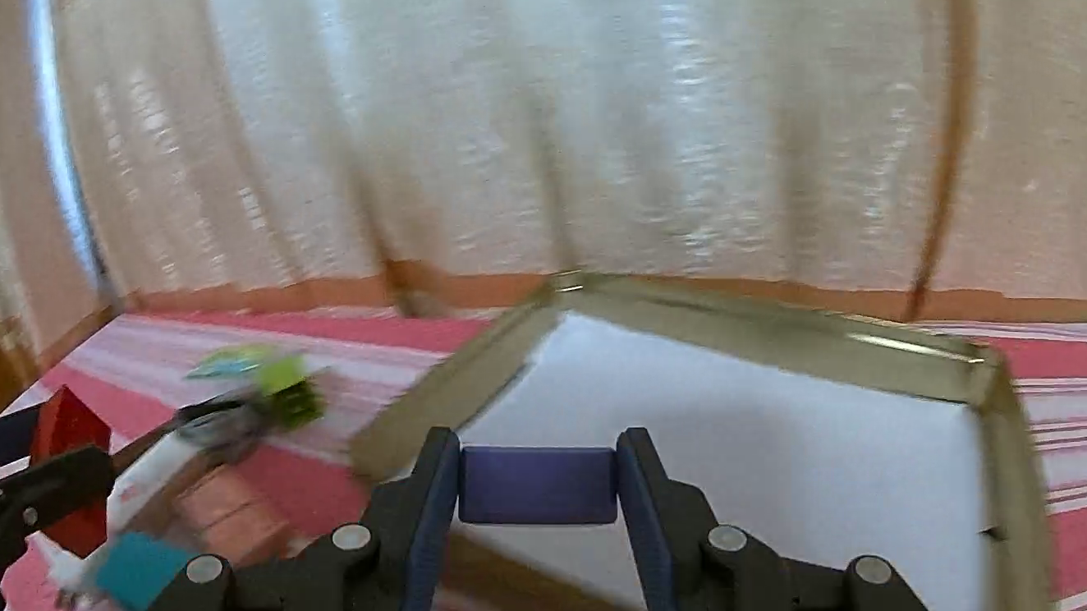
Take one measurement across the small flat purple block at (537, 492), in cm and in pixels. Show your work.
Physical size ≈ 1.8 cm
Opposite edges: (537, 447), (537, 526)
Apparent size = 526 - 447 = 79 px
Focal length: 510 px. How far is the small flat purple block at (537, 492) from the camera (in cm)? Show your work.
Depth = focal length × physical size / apparent size = 510 × 1.8 / 79 = 11.6 cm
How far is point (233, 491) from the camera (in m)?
0.227
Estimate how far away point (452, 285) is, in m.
0.396
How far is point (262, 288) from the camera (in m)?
0.445
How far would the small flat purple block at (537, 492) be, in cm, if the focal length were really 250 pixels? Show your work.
Depth = focal length × physical size / apparent size = 250 × 1.8 / 79 = 5.7 cm
